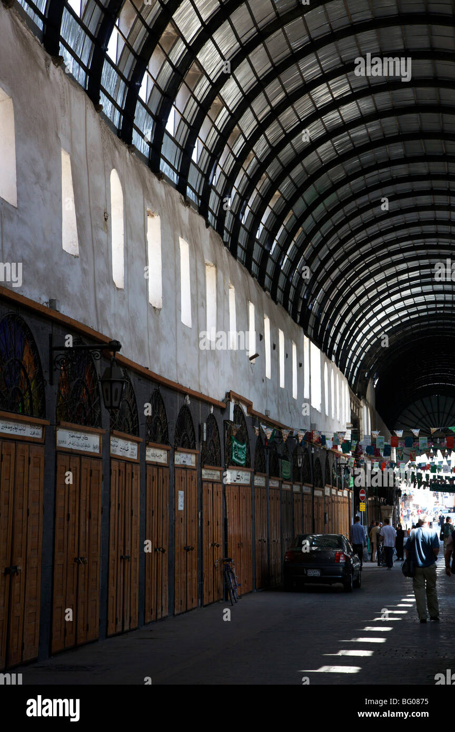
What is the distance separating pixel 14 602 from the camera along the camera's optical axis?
10789 millimetres

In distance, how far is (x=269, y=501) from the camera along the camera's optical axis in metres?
27.8

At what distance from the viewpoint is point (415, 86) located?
2625 centimetres

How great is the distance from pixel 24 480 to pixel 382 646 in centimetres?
548

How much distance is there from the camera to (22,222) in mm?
11375

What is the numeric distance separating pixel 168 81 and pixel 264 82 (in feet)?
15.1

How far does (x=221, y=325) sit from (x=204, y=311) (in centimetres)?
178

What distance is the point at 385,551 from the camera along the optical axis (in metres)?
36.0

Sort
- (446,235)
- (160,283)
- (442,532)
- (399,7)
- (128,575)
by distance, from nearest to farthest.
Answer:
1. (128,575)
2. (160,283)
3. (399,7)
4. (446,235)
5. (442,532)

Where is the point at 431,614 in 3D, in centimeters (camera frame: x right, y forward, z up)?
(361, 1569, -439)

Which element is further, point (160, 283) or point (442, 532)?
point (442, 532)

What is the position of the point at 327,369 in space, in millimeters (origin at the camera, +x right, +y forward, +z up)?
(5087, 44969, -200)

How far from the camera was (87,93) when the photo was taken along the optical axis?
14.8 meters

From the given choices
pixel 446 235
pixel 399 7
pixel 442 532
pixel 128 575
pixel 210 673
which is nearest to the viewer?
pixel 210 673

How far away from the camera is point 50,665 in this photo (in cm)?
1107

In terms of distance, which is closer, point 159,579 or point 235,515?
point 159,579

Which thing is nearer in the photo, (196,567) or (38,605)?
(38,605)

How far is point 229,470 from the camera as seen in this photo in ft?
74.8

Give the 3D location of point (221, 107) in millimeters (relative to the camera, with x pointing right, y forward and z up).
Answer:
(-155, 22766, 6632)

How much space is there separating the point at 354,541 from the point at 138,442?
20.9 meters

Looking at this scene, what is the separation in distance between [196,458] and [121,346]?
17.3 ft

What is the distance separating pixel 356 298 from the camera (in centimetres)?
4891

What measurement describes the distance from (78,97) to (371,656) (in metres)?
9.45
